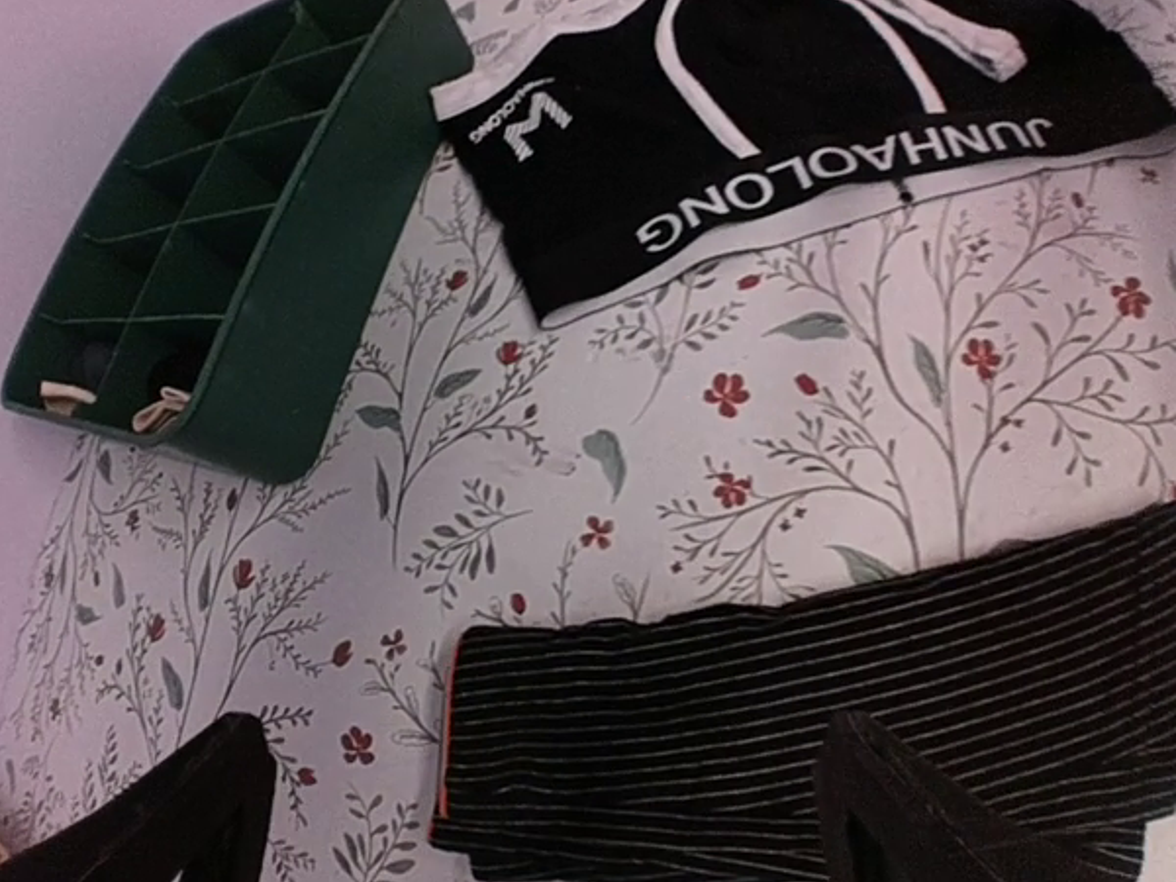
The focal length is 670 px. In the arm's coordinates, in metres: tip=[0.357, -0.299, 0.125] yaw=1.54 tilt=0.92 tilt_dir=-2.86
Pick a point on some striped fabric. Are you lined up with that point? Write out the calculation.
Striped fabric: at (620, 753)
Where the gripper would land, going straight down: (681, 725)
Error right in the image ≈ -0.019 m
Error up in the image ≈ -0.009 m
Image right, in the arm's axes = (cos(yaw), sin(yaw)) = (cos(1.54), sin(1.54)) = (0.031, 1.000)
Image up, in the arm's axes = (-sin(yaw), cos(yaw)) = (-1.000, 0.031)
Move = error right × image right + error up × image up = -0.019 × (0.031, 1.000) + (-0.009) × (-1.000, 0.031) = (0.008, -0.019) m
Goal = tip + move = (0.357, -0.299) + (0.008, -0.019) = (0.365, -0.318) m
Length of the move = √(0.008² + (-0.019)²) = 0.021 m
Lined up (within 0.02 m)? 0.021 ≥ 0.02, so no
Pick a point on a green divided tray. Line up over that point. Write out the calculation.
Green divided tray: at (232, 240)
Where the gripper would land, going straight down: (681, 725)
Error right in the image ≈ -0.204 m
Error up in the image ≈ 0.224 m
Image right, in the arm's axes = (cos(yaw), sin(yaw)) = (cos(1.54), sin(1.54)) = (0.031, 1.000)
Image up, in the arm's axes = (-sin(yaw), cos(yaw)) = (-1.000, 0.031)
Move = error right × image right + error up × image up = -0.204 × (0.031, 1.000) + 0.224 × (-1.000, 0.031) = (-0.230, -0.197) m
Goal = tip + move = (0.357, -0.299) + (-0.230, -0.197) = (0.127, -0.496) m
Length of the move = √((-0.230)² + (-0.197)²) = 0.303 m
Lined up before the move (within 0.02 m)? 0.303 ≥ 0.02, so no
